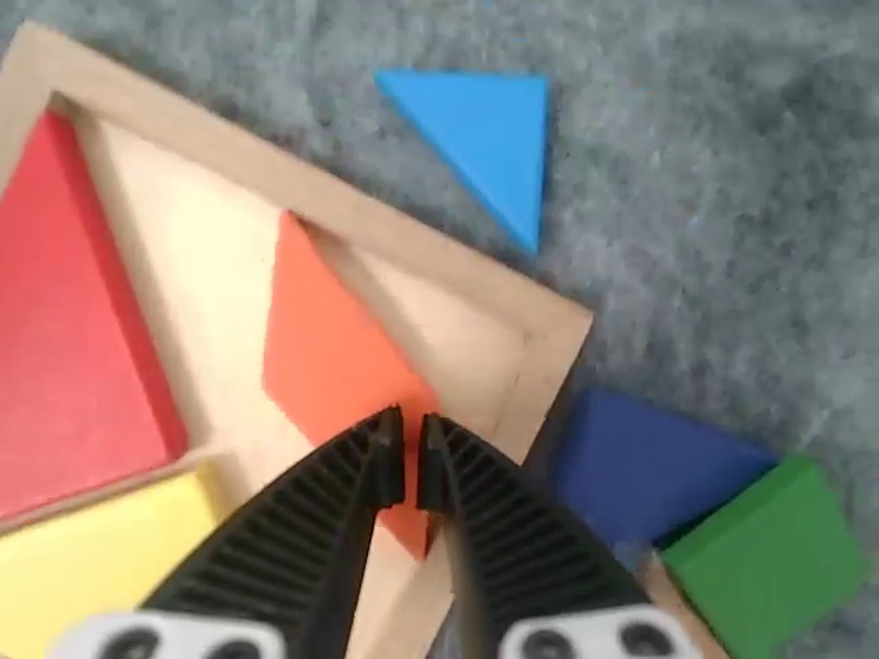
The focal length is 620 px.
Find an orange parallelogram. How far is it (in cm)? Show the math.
Location: (337, 363)
Edge pixels: (299, 428), (400, 349)
Apparent size = √((400 - 299)² + (428 - 349)²) = 128 px
Physical size ≈ 2.7 cm
Distance = focal length × physical size / apparent size = 620 × 2.7 / 128 = 13.1 cm
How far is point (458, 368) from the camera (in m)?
0.131
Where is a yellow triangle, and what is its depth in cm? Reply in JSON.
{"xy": [96, 549], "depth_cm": 12.4}
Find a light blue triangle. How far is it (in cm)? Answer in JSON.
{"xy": [473, 122], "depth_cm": 12.1}
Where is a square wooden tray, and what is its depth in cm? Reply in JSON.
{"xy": [550, 330], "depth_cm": 12.6}
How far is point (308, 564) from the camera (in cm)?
8.6
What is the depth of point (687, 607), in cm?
13.0
